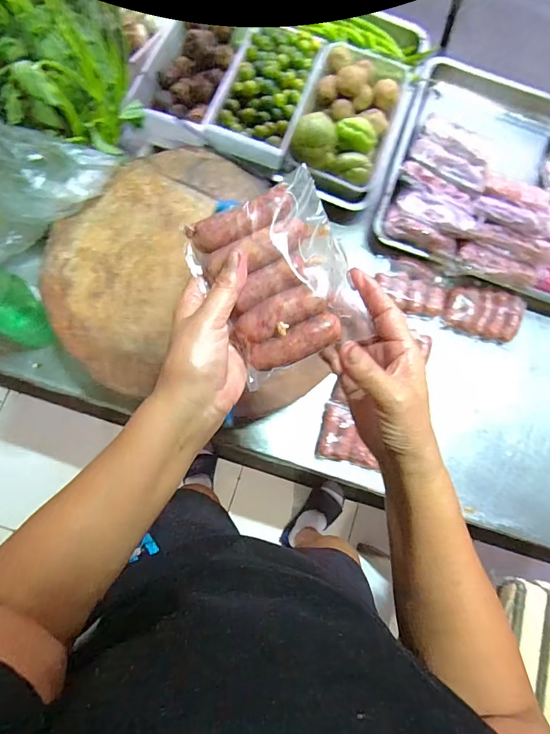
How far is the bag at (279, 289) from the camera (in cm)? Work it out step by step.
Endpoints: (296, 169), (368, 342)
Real size ≈ 15.0 cm
Size in pixels = sqrt((368 - 296)^2 + (342 - 169)^2) = 187 px
Focal length ≈ 400 px
Distance = focal length * real size / size in pixels = 400 * 15.0 / 187 = 32.1 cm
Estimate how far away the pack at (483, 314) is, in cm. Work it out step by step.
Endpoints: (446, 300), (521, 322)
Real size ≈ 14.0 cm
Size in pixels = sqrt((521 - 446)^2 + (322 - 300)^2) = 78 px
Distance = focal length * real size / size in pixels = 400 * 14.0 / 78 = 71.8 cm
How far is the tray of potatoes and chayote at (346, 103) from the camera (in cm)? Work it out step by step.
Endpoints: (384, 58), (324, 201)
Real size ≈ 26.7 cm
Size in pixels = sqrt((384 - 324)^2 + (201 - 58)^2) = 155 px
Distance = focal length * real size / size in pixels = 400 * 26.7 / 155 = 68.9 cm
